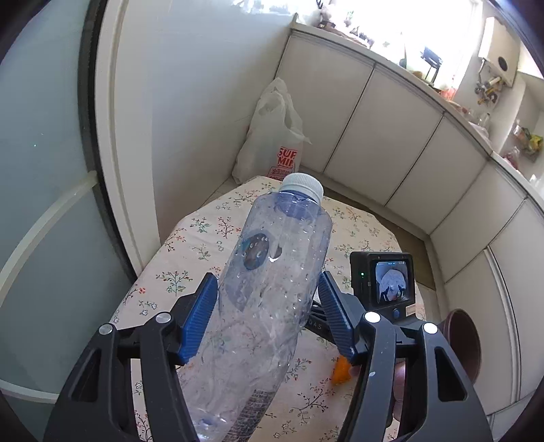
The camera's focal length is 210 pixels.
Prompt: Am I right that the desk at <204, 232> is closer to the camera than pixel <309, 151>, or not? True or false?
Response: True

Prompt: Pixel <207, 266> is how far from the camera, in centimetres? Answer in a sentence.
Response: From where the picture was taken, pixel <207, 266> is about 33.9 centimetres away.

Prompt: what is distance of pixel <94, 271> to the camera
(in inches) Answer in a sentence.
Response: The distance from the camera to pixel <94, 271> is 8.1 inches.

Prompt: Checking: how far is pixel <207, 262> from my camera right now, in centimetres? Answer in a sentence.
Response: The camera is separated from pixel <207, 262> by 34.5 centimetres.

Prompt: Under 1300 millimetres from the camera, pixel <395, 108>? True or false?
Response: True

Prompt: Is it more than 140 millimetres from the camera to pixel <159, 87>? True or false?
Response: True

